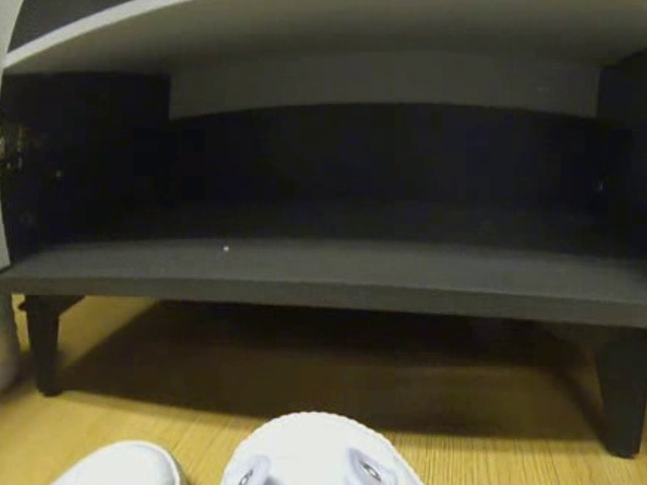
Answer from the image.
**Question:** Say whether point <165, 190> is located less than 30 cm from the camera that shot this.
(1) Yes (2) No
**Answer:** 2

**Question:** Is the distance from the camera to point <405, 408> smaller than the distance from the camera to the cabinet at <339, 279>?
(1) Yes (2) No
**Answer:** 2

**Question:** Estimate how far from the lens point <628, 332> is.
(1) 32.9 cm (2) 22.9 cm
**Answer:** 2

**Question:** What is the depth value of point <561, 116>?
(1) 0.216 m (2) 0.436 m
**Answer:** 2

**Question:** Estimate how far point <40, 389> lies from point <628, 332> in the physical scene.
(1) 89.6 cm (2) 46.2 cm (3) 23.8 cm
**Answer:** 2

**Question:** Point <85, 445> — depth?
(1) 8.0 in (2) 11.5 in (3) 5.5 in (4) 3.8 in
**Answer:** 2

